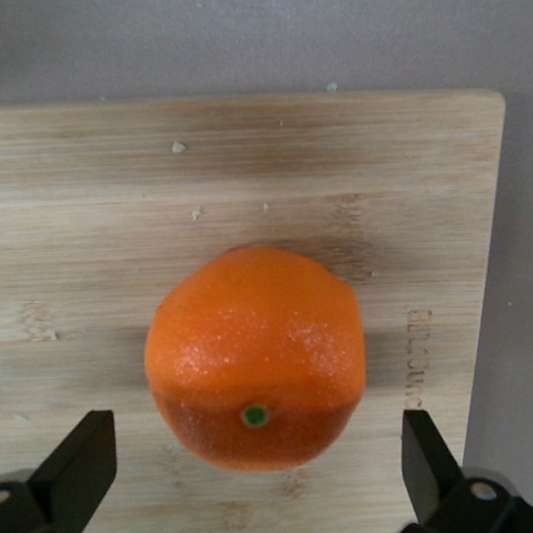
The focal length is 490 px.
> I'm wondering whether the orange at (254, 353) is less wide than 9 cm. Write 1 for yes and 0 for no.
1
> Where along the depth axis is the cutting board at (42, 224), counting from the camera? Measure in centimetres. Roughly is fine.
roughly 18 cm
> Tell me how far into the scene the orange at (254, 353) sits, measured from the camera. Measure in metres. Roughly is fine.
roughly 0.14 m
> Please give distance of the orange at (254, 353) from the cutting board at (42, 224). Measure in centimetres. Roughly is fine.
roughly 10 cm
